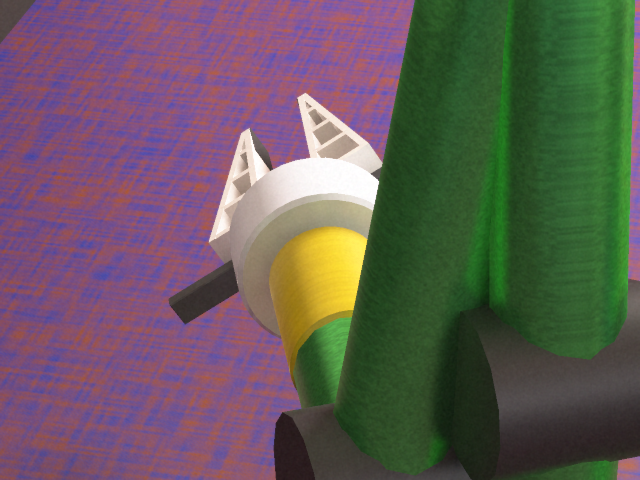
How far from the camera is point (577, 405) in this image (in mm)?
654

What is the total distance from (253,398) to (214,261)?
0.121 meters

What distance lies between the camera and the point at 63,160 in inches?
46.37

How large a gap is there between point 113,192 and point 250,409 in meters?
0.212

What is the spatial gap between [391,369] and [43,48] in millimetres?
666

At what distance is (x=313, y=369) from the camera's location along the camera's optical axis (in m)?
0.755

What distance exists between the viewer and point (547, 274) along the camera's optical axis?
645mm

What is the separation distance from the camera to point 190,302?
34.48 inches

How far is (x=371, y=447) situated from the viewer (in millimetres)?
690

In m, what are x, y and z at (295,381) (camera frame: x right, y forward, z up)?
(-0.009, 0.771, -0.049)

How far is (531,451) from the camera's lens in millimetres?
656

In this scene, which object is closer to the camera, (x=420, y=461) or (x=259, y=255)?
(x=420, y=461)

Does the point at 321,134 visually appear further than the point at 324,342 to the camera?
Yes

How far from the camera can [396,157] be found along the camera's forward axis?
65.2 centimetres

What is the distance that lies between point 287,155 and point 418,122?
1.783ft

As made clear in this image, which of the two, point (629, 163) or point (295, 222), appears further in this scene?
point (295, 222)

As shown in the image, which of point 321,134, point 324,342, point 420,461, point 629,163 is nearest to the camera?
point 629,163

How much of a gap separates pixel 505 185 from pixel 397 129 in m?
0.037

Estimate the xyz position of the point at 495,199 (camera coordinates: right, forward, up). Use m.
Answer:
(0.052, 0.649, 0.012)

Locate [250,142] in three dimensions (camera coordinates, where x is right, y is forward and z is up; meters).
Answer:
(-0.029, 0.936, 0.041)

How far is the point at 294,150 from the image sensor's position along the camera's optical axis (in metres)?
1.188

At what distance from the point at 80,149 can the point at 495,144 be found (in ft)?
1.894

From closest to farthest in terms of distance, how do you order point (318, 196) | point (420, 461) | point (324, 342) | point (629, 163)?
point (629, 163)
point (420, 461)
point (324, 342)
point (318, 196)
